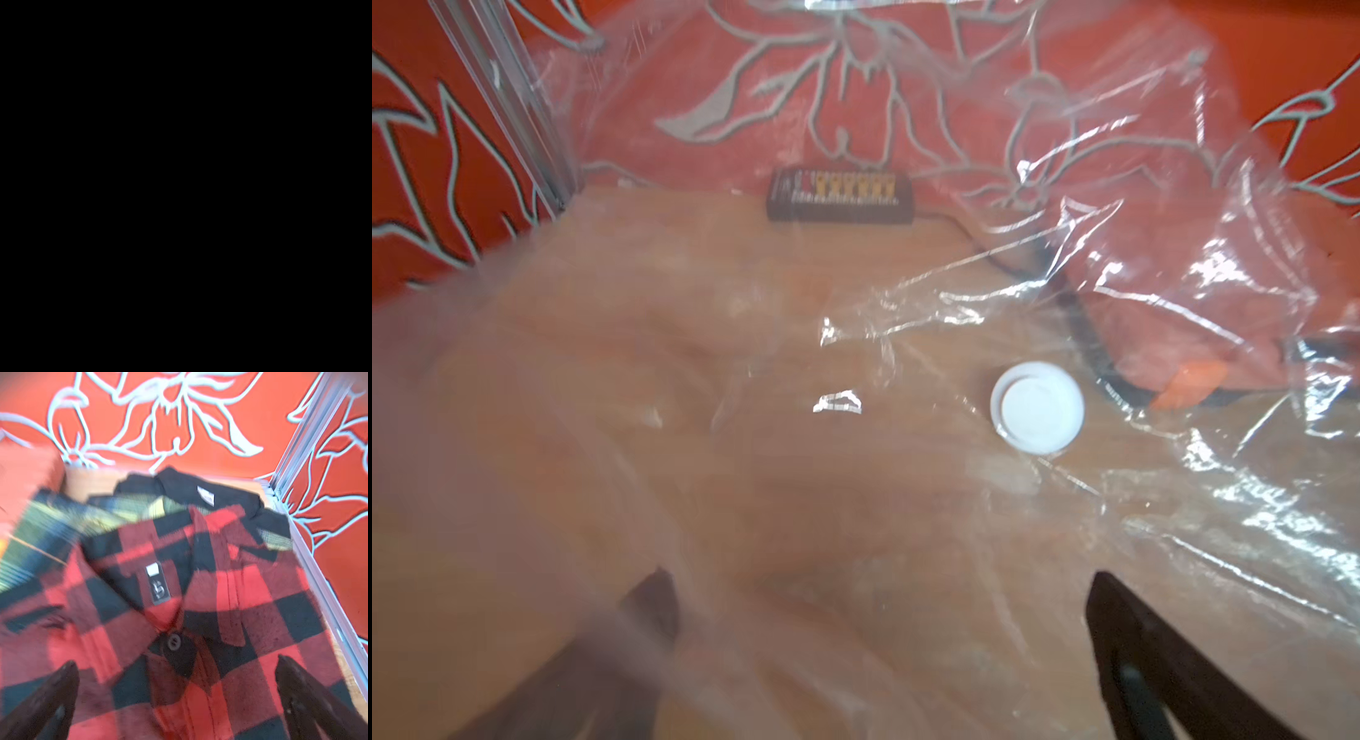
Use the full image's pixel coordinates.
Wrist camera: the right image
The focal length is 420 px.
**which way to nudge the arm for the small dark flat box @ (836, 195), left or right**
Left.

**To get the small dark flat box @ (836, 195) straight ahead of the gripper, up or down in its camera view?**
Up.

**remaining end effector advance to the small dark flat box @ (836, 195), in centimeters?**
Approximately 36.6 cm.

